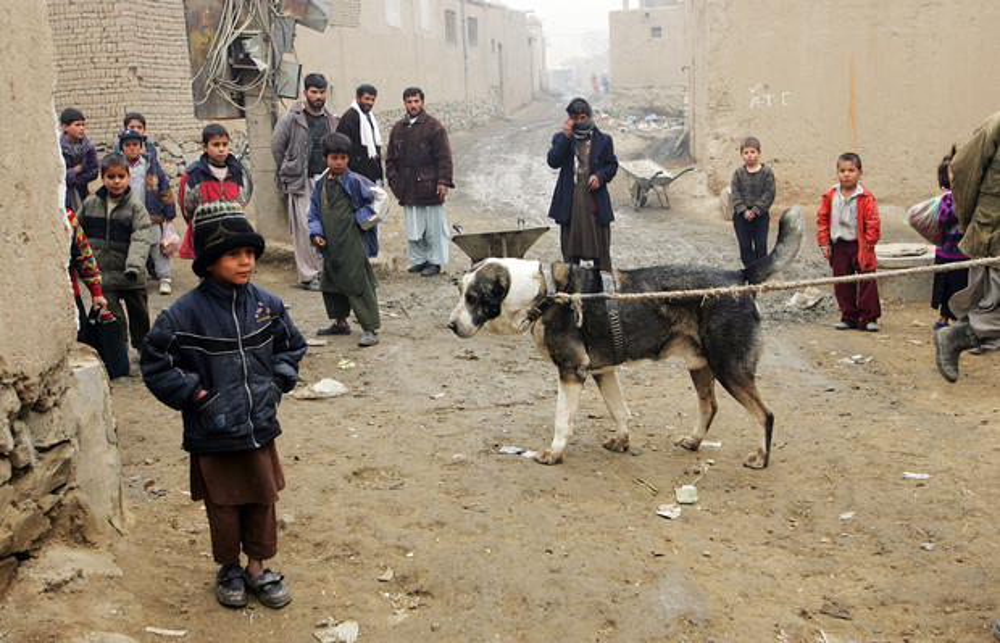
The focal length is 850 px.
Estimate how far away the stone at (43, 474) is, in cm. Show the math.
Edge pixels: (13, 490), (74, 450)
Real size ≈ 28.0 cm
Size in the image = sqrt((74 - 13)^2 + (490 - 450)^2) = 73 px
Depth = focal length * real size / size in the image = 850 * 28.0 / 73 = 326.0 cm
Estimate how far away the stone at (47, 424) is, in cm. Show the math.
Edge pixels: (31, 438), (73, 423)
Real size ≈ 17.5 cm
Size in the image = sqrt((73 - 31)^2 + (438 - 423)^2) = 45 px
Depth = focal length * real size / size in the image = 850 * 17.5 / 45 = 330.6 cm
